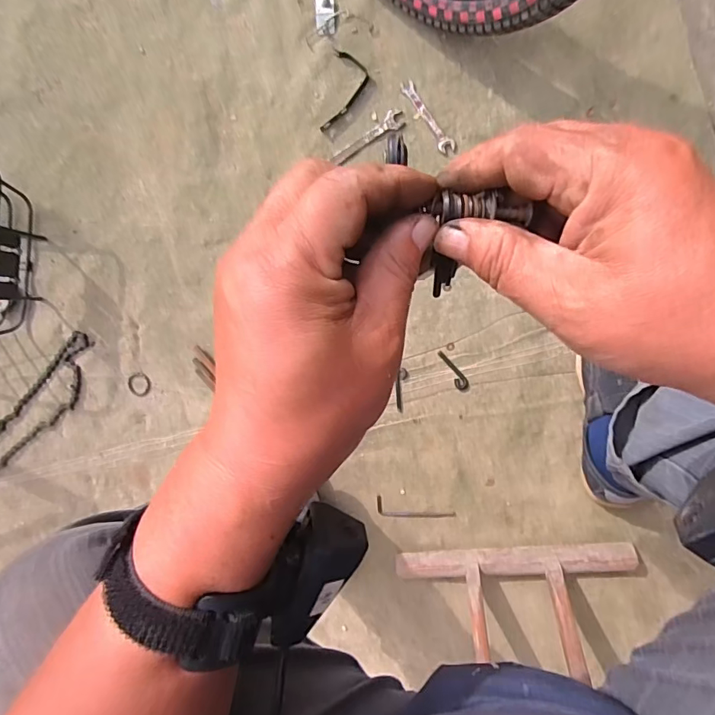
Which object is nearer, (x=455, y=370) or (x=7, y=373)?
(x=455, y=370)

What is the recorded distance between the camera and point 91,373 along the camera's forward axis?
734 millimetres

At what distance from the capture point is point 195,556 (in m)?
0.174

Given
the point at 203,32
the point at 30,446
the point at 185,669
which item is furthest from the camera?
the point at 30,446

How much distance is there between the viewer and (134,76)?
69.0 cm

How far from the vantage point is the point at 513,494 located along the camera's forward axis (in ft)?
2.211

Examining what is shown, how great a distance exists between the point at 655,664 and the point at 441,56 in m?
0.707

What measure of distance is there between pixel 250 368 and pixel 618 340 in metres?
0.127

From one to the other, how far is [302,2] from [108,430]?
0.700m

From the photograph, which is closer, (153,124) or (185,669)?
(185,669)

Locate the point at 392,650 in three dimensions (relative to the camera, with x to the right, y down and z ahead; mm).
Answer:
(53, 441, 707)

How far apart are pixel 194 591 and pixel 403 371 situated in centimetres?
52.6

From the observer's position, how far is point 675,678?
0.290m

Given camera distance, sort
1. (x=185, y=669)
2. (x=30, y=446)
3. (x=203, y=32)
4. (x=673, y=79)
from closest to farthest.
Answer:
1. (x=185, y=669)
2. (x=673, y=79)
3. (x=203, y=32)
4. (x=30, y=446)

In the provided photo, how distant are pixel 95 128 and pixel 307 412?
746 millimetres

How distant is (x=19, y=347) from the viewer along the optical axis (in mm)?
736

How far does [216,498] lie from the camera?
0.175 meters

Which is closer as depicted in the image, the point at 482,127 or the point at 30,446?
the point at 482,127

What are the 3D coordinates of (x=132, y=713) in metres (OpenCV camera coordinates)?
(-0.086, 0.137, 0.180)

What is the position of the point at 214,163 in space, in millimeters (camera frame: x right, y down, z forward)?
(-212, -286, 694)

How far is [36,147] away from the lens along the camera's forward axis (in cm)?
70.5

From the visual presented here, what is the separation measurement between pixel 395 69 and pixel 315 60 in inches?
4.49

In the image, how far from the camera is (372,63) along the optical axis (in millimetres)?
657
